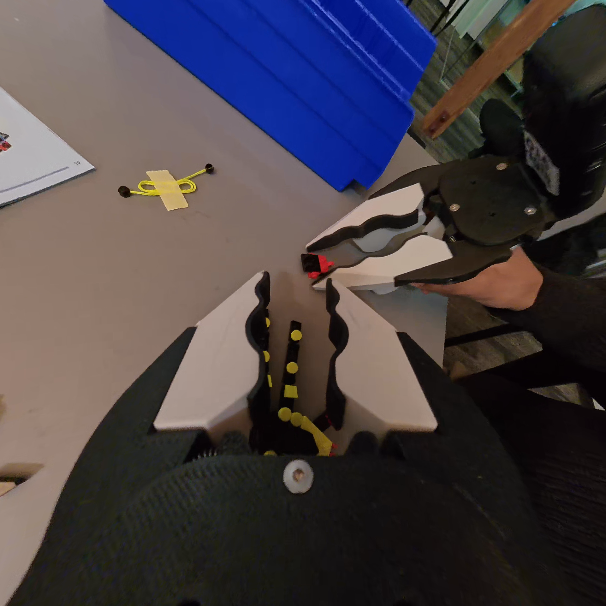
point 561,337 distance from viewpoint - 25.8 cm
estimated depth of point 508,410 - 25.8 cm
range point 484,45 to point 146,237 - 630.7 cm
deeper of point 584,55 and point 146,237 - point 146,237
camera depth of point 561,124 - 11.1 cm
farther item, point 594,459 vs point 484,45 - point 484,45
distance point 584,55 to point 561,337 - 25.8 cm
